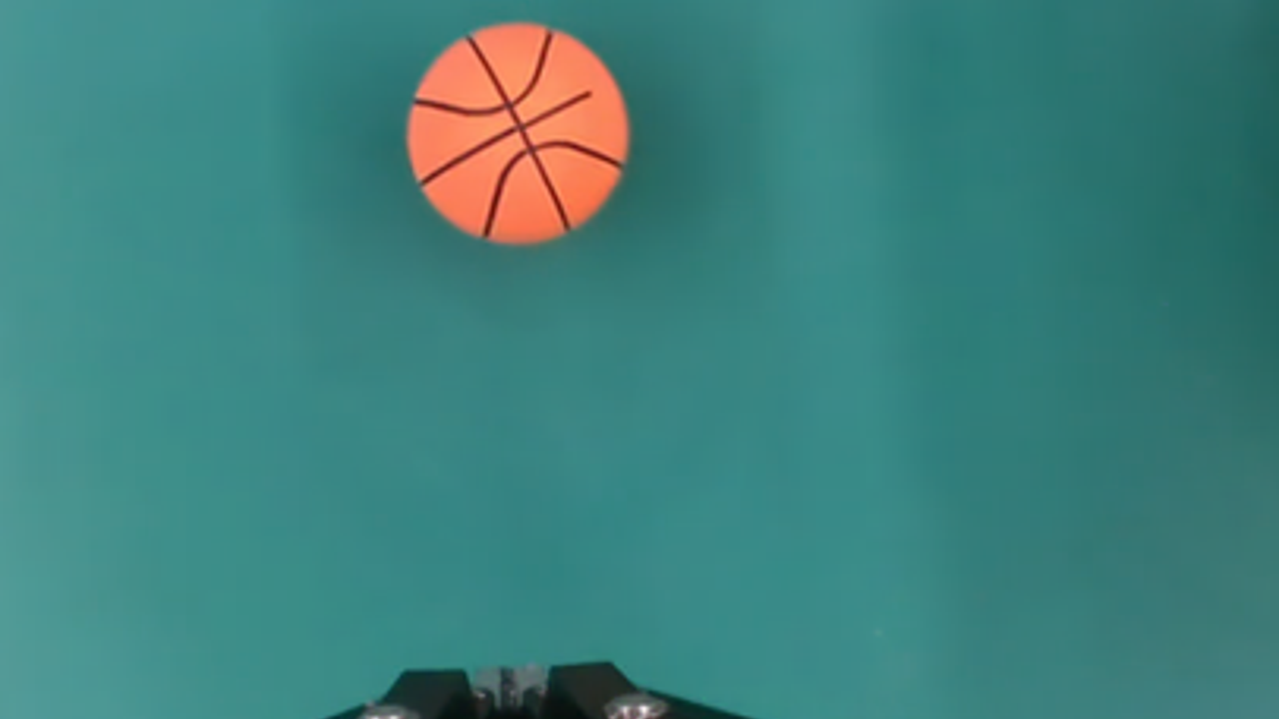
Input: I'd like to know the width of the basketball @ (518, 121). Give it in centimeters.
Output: about 5.8 cm
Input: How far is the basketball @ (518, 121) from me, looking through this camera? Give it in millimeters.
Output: about 372 mm
